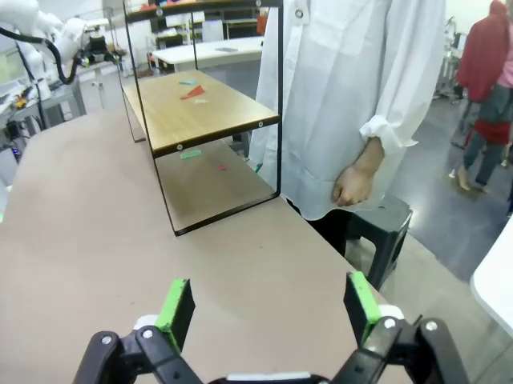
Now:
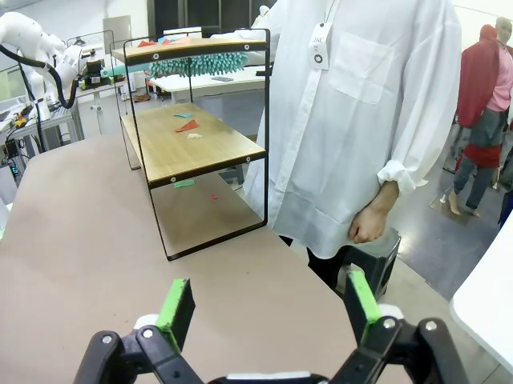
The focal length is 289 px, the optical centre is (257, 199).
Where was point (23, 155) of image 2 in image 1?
[25, 136]
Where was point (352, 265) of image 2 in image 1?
[362, 239]
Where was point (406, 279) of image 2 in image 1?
[416, 255]
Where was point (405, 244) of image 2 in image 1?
[415, 218]
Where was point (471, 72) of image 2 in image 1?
[482, 46]
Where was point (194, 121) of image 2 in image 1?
[200, 87]
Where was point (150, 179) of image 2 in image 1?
[154, 147]
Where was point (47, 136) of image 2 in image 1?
[49, 116]
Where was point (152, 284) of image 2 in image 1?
[159, 262]
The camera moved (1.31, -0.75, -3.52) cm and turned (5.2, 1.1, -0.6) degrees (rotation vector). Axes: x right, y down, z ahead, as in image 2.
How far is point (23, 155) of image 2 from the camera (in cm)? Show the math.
In image 1: (25, 136)
Lens distortion: too large to triangulate
Depth by eye: about 188.6 cm
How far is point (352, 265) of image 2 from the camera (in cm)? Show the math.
In image 1: (362, 239)
Lens distortion: too large to triangulate
Depth by eye: about 123.0 cm
